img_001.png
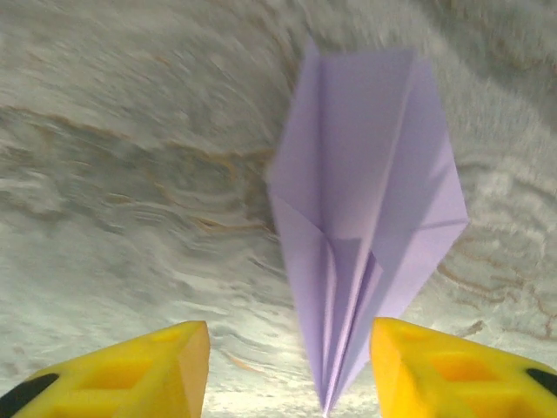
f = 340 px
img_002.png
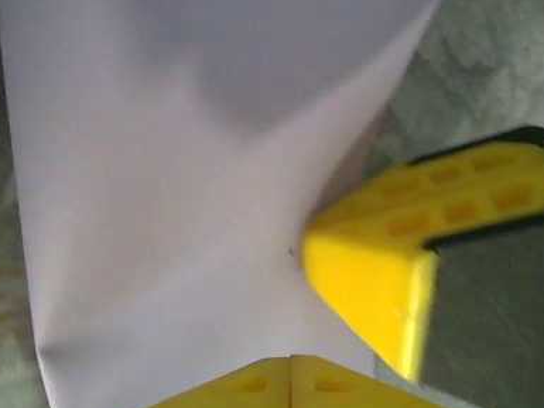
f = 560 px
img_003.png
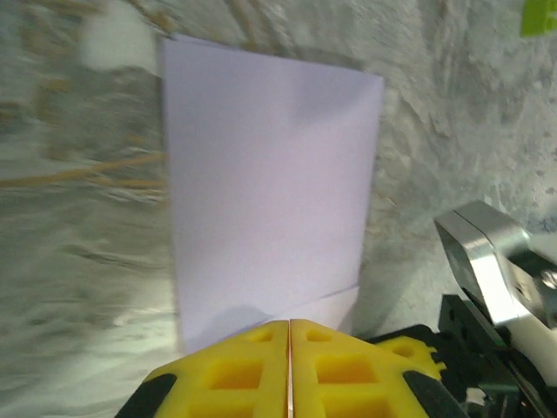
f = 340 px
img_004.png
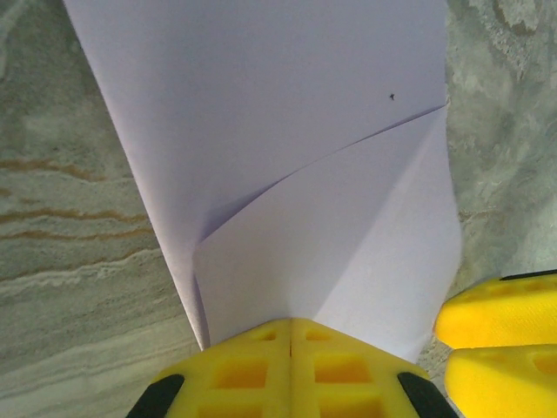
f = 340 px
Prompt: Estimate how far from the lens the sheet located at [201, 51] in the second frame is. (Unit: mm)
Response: 110 millimeters

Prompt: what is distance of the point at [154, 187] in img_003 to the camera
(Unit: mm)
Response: 98 millimeters

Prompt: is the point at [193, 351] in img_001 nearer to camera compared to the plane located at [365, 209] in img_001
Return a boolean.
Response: True

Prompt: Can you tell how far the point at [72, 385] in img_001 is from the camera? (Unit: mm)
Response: 61 millimeters

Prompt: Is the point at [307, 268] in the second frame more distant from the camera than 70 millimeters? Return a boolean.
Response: True

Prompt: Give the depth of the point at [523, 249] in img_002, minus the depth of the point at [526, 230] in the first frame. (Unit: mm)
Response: -102 millimeters

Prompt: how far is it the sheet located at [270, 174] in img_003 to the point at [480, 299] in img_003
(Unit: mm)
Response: 104 millimeters

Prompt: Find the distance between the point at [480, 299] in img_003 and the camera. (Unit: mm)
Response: 144 millimeters

